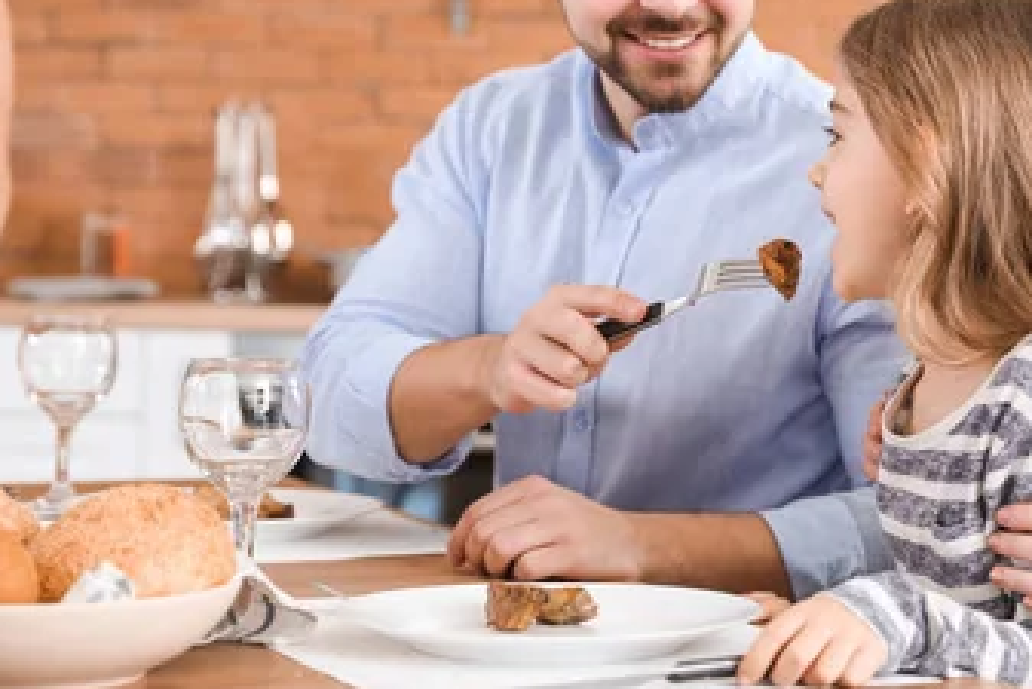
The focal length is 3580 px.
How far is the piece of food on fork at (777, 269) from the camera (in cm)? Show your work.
Opposite edges: (785, 238), (785, 300)
True size ≈ 4.1 cm
Size in pixels = 300 - 238 = 62 px
Distance = focal length · true size / size in pixels = 3580 · 4.1 / 62 = 236.7 cm
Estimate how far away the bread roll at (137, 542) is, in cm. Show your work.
Opposite edges: (31, 552), (231, 532)
True size ≈ 10.3 cm
Size in pixels = √((231 - 31)² + (552 - 532)²) = 201 px
Distance = focal length · true size / size in pixels = 3580 · 10.3 / 201 = 183.5 cm
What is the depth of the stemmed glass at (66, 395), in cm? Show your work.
Opposite edges: (54, 319), (54, 517)
True size ≈ 13.3 cm
Size in pixels = 517 - 319 = 198 px
Distance = focal length · true size / size in pixels = 3580 · 13.3 / 198 = 240.5 cm
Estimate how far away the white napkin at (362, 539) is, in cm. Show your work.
Opposite edges: (257, 541), (444, 529)
True size ≈ 12.6 cm
Size in pixels = √((444 - 257)² + (541 - 529)²) = 187 px
Distance = focal length · true size / size in pixels = 3580 · 12.6 / 187 = 241.2 cm
